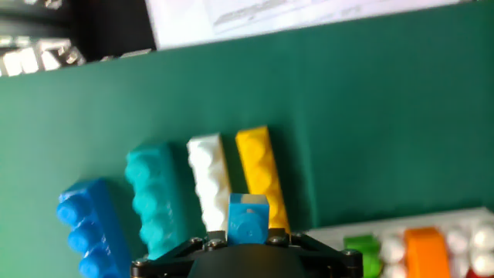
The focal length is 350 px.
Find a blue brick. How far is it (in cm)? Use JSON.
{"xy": [85, 209], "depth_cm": 34.9}
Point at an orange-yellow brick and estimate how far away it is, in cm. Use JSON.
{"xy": [252, 138], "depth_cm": 34.7}
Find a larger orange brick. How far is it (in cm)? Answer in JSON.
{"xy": [428, 265], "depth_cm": 35.8}
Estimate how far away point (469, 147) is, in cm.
37.6
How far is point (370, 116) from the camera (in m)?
0.37
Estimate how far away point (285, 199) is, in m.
0.40
